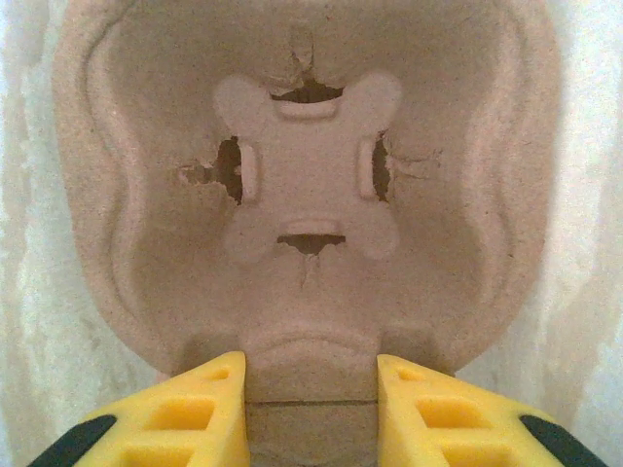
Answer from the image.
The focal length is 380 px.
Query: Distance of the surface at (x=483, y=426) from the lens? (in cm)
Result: 6.4cm
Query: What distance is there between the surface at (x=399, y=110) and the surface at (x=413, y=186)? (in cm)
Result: 1.9cm
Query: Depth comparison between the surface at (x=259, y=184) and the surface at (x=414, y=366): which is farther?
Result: The surface at (x=259, y=184)
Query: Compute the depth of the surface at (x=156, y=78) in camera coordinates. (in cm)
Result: 8.6cm
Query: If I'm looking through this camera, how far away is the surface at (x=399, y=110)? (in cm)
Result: 9.5cm
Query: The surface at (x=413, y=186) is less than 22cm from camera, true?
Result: Yes
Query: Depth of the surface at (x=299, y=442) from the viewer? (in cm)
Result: 8.8cm
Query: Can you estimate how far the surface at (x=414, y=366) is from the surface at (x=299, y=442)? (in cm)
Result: 3.2cm
